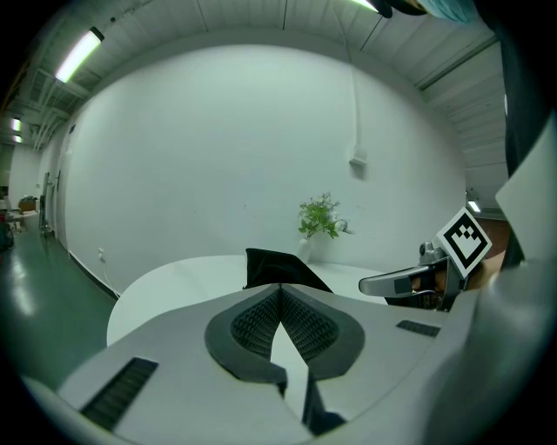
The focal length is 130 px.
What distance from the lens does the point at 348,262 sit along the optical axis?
67.0cm

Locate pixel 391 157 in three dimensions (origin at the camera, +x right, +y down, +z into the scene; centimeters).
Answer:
(73.1, -41.6, 64.9)

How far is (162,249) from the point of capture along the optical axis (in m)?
0.602

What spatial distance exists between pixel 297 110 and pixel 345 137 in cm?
31.0

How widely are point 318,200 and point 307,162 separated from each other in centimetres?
25.2

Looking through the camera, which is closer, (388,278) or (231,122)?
(388,278)

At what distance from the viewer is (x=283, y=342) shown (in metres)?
0.189

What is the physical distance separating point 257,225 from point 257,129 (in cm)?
49.7

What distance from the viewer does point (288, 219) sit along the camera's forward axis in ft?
2.073

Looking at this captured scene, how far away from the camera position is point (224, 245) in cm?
62.0

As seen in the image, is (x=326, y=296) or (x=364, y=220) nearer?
(x=326, y=296)

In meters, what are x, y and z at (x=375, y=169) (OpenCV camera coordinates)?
(0.575, -0.313, 0.646)

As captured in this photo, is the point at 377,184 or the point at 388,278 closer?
the point at 388,278

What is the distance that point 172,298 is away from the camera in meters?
0.225

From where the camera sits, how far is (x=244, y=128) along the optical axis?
0.583 metres

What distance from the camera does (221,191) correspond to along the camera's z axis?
0.602 metres

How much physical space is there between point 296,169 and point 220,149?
0.398 metres

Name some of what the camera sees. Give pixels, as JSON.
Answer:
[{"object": "bag", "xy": [278, 267]}]
